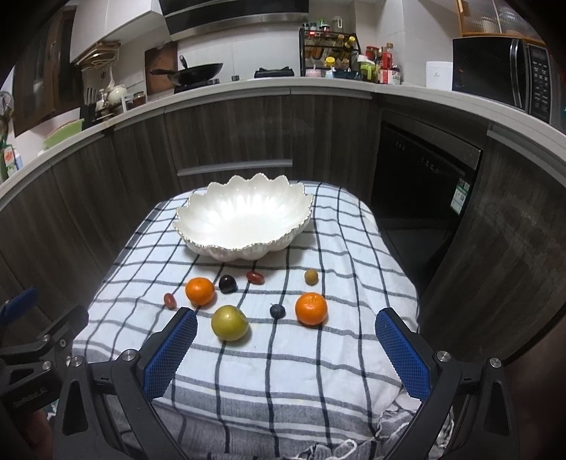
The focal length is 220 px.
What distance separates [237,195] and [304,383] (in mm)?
436

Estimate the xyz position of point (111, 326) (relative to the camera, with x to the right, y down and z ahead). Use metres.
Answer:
(-0.295, 0.140, 0.260)

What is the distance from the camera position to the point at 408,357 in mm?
70

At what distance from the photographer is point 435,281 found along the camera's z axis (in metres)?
0.521

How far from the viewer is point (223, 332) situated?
0.792ft

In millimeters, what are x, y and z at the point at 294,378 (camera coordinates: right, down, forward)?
(9, 158, 221)

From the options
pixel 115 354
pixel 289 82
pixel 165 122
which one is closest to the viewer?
pixel 115 354

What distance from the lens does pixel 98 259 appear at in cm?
77.7

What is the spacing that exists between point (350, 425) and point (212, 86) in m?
1.061

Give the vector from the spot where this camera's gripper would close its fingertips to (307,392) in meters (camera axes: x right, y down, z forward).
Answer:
(0.023, 0.132, 0.075)

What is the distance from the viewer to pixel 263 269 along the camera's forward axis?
14.52 inches

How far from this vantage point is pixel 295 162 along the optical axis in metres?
0.960

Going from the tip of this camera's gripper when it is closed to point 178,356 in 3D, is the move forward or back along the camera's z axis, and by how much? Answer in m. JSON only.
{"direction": "back", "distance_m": 0.049}

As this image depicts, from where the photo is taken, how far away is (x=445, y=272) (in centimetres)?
47.5

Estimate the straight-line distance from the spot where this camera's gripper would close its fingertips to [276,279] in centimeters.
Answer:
22.4

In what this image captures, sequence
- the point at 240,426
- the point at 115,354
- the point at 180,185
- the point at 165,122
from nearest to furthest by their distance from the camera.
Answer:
1. the point at 240,426
2. the point at 115,354
3. the point at 165,122
4. the point at 180,185

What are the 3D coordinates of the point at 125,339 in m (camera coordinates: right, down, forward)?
(-0.252, 0.150, 0.247)

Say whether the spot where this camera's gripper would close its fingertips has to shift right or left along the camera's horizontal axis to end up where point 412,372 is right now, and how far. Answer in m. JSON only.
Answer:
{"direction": "right", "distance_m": 0.049}

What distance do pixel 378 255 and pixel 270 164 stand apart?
74.2cm

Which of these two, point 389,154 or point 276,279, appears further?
point 389,154

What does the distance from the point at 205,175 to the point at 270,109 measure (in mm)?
445

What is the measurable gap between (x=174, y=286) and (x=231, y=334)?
16.7 centimetres

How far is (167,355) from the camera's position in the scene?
0.233 feet

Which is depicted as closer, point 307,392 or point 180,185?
point 307,392

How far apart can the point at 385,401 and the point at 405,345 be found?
0.594ft

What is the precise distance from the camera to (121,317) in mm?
277

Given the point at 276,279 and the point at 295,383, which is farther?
the point at 276,279
